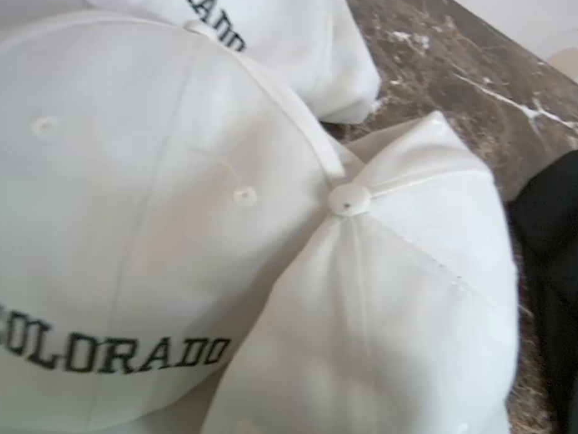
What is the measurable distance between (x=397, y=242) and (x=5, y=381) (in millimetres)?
131

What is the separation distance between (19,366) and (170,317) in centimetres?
4.9

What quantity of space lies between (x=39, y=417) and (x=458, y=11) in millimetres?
472

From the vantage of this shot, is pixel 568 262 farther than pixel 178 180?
Yes

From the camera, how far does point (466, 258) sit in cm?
14.1

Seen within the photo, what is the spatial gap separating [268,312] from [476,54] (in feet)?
1.286

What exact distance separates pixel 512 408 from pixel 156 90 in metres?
0.280

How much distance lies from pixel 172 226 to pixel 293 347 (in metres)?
0.052

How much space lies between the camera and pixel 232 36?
0.228 metres

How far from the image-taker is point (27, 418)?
0.444 ft

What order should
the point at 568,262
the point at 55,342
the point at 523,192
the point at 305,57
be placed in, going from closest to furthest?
the point at 55,342
the point at 305,57
the point at 568,262
the point at 523,192

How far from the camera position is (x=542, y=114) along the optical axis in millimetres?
441

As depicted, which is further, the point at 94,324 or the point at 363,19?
the point at 363,19

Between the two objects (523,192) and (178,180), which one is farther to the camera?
(523,192)

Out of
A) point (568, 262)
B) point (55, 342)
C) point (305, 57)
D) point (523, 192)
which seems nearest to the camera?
point (55, 342)

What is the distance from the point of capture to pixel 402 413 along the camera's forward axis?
0.116m

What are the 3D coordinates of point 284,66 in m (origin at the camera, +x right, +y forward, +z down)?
(-0.003, 0.237, -0.078)

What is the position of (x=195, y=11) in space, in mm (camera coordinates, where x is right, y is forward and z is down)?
(-48, 219, -99)

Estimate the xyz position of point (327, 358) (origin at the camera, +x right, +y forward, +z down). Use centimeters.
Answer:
(1.1, 12.2, 3.9)

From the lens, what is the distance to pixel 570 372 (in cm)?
28.1

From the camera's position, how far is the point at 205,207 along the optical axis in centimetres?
13.7

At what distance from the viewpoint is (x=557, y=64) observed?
1.790ft

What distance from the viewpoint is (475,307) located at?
0.133 metres
